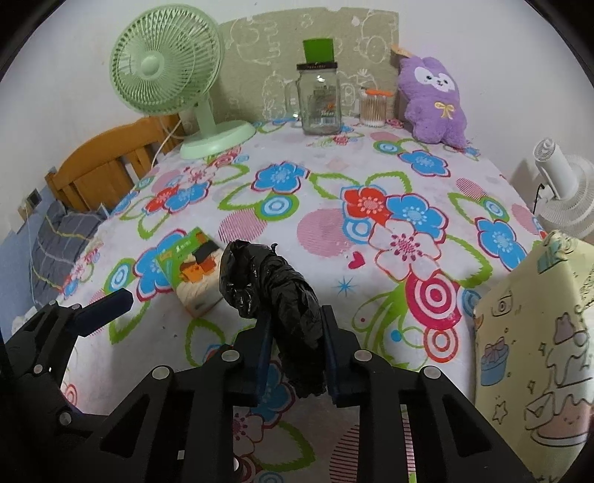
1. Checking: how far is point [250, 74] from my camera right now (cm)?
40.3
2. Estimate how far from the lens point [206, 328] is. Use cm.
16.3
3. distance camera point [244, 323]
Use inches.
6.4
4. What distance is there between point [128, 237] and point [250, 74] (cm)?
43.9
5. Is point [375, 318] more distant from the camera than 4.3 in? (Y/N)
Y.
